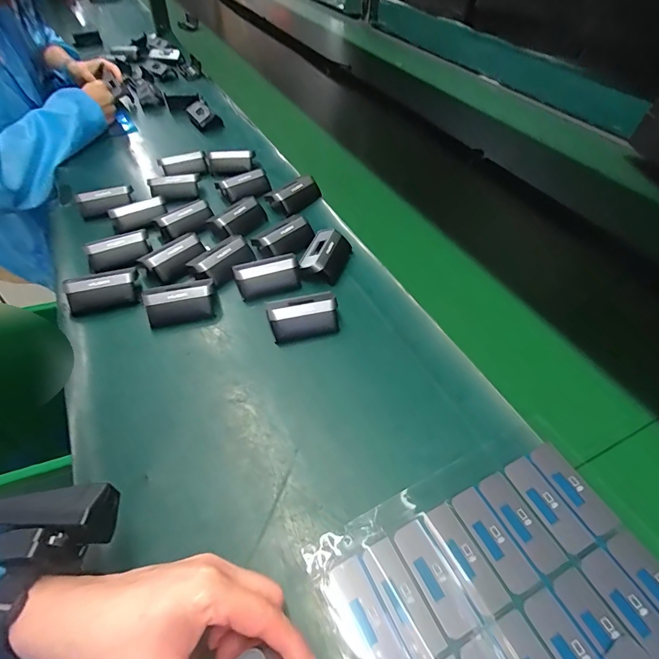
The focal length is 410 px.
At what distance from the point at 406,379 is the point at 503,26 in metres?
1.506

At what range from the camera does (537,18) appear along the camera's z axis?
1.239 m

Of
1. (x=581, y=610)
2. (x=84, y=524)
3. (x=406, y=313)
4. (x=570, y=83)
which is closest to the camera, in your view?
(x=84, y=524)

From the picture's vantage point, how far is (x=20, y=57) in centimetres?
93.3

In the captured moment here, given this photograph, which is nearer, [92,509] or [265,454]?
[92,509]

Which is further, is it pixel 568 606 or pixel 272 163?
pixel 272 163

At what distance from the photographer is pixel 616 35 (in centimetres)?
113.4

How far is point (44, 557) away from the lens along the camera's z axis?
226 millimetres

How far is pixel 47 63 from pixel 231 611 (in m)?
1.215

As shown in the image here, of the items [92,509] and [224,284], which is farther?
[224,284]

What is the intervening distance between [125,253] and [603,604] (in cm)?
56.7

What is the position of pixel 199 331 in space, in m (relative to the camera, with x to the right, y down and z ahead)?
(-0.139, 0.002, 0.432)

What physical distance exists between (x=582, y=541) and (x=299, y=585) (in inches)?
8.04

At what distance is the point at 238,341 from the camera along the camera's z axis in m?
0.425

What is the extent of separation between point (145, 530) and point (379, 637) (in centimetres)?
17.5

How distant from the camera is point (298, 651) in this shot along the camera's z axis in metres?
0.223

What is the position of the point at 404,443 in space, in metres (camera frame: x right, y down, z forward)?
(0.064, 0.097, 0.347)

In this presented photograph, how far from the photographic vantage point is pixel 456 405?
0.367m

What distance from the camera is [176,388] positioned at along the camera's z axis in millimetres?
387

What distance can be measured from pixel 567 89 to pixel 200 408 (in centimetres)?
120.5

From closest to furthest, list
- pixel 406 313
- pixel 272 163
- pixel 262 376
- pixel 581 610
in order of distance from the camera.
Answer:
pixel 581 610, pixel 262 376, pixel 406 313, pixel 272 163

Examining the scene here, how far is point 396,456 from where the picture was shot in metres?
0.339

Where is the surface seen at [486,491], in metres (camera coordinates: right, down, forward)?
(0.123, 0.127, 0.318)
